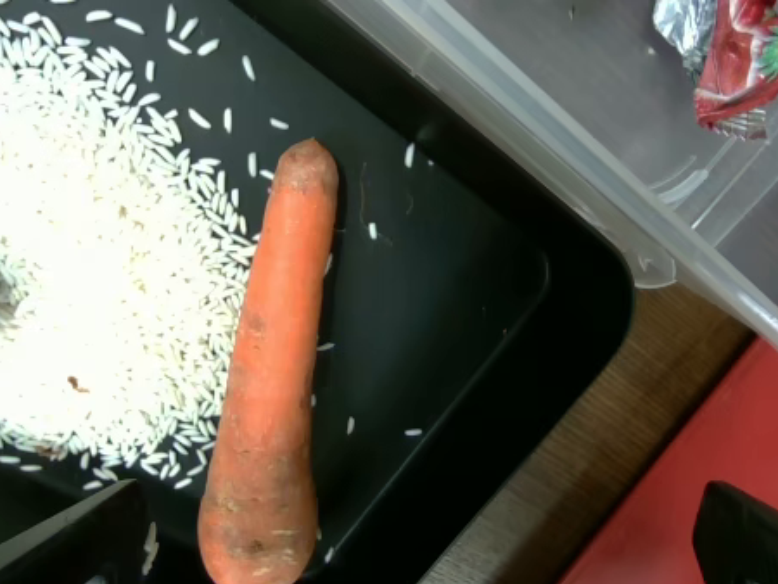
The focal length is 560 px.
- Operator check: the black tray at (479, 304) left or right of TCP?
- The side of the gripper that the black tray at (479, 304) is on is the right.
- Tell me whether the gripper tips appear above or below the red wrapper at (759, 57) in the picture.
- The gripper tips appear below the red wrapper at (759, 57) in the picture.
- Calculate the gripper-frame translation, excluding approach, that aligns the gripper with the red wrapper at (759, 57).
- The gripper is lined up with the red wrapper at (759, 57) once it moves 0.094m to the right and 0.068m up.
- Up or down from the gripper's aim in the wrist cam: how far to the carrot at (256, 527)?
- Aligning the fingers with the carrot at (256, 527), as seen in the wrist camera, takes a vertical move of 0.062m down.
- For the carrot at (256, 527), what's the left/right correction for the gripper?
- Taken left-right from the claw, the carrot at (256, 527) is located 0.052m to the left.
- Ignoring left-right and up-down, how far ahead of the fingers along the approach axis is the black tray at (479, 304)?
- Counting only the direction the gripper points, the black tray at (479, 304) is ahead of the jaw tips by 0.107m.
